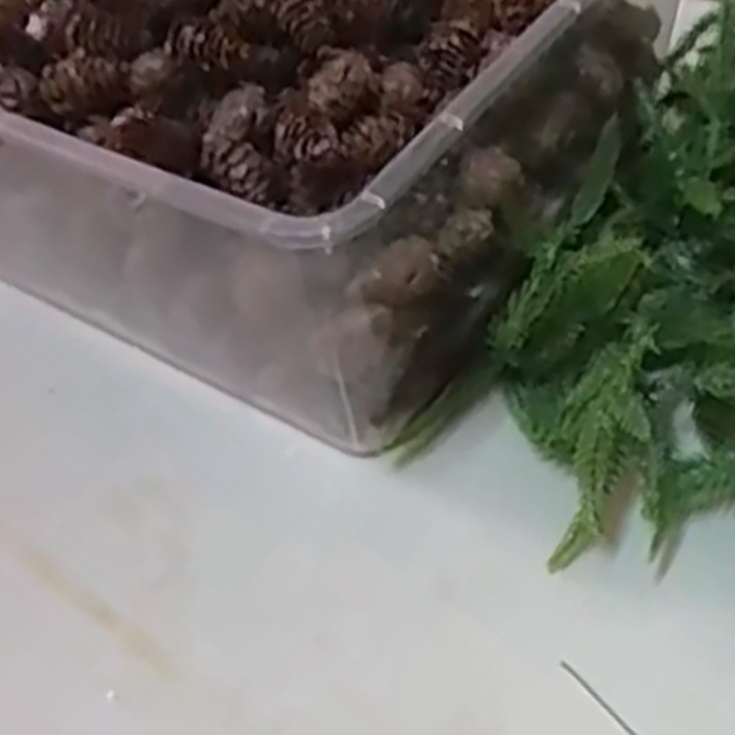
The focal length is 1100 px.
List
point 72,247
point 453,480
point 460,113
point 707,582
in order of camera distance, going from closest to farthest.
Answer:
1. point 460,113
2. point 707,582
3. point 453,480
4. point 72,247

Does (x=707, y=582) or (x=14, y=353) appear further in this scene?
(x=14, y=353)

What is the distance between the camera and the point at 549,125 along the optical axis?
1.500ft

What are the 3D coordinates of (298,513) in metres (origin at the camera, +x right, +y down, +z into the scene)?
(-0.027, 0.058, 0.437)

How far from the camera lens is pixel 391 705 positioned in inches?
14.95

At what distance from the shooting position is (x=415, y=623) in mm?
403

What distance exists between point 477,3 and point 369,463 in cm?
20.4

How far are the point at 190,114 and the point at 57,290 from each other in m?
0.109

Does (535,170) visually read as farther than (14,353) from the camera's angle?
No

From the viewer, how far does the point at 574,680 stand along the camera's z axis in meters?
0.377

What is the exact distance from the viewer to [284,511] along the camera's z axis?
0.439m

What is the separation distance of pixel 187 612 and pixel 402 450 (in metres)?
0.106

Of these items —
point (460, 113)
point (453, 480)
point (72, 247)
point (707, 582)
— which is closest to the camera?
point (460, 113)

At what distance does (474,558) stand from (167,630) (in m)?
0.119

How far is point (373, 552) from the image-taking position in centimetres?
42.4

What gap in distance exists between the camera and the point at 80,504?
0.464 meters

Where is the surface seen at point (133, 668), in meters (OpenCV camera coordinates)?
(-0.085, 0.109, 0.403)

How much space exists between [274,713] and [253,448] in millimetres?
115

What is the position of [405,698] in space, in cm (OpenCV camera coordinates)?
(1.3, 11.4, 38.1)

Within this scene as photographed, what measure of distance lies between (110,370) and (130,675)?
0.157 m

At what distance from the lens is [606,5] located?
47.0 cm

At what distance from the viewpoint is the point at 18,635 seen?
41.4 centimetres

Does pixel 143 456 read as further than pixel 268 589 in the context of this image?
Yes
